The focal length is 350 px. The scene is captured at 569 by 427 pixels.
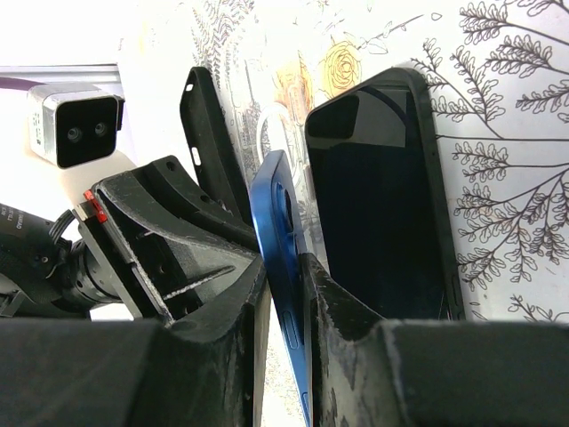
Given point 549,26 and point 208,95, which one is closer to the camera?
point 549,26

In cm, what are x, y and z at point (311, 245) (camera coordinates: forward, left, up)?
(21.2, -1.4, -1.7)

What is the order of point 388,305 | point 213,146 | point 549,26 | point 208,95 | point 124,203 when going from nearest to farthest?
point 549,26 → point 388,305 → point 124,203 → point 208,95 → point 213,146

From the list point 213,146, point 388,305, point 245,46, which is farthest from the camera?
point 213,146

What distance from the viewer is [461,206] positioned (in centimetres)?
12.3

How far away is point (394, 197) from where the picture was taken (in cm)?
14.0

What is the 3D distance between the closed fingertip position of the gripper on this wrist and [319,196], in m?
0.05

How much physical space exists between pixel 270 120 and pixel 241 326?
0.17 metres

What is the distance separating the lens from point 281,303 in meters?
0.12

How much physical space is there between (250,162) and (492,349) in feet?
0.79

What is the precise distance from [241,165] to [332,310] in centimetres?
20.6

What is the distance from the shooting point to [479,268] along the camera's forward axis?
12.3 cm

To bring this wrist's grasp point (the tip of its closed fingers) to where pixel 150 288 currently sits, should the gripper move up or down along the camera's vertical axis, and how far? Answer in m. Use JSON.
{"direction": "down", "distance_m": 0.020}

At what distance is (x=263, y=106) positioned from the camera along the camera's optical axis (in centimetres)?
22.6

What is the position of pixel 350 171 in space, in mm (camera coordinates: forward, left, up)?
(158, -28, 21)

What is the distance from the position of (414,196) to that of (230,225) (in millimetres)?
119

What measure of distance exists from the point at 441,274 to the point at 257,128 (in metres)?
0.16

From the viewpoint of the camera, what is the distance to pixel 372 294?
16.2cm

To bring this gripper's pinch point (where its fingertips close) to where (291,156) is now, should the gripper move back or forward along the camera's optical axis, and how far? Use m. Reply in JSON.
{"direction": "forward", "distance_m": 0.061}

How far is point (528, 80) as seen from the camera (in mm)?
97

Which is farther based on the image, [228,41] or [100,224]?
[228,41]

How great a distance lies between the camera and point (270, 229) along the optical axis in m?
0.11

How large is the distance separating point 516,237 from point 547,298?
2.0cm

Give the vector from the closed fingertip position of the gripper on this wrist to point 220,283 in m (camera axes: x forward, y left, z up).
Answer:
(0.050, 0.037, -0.018)

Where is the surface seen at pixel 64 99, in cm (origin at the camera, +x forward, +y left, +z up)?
(18.7, 12.1, 6.4)

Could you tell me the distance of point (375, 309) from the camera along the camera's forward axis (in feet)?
0.53

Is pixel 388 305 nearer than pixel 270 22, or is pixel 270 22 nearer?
pixel 388 305
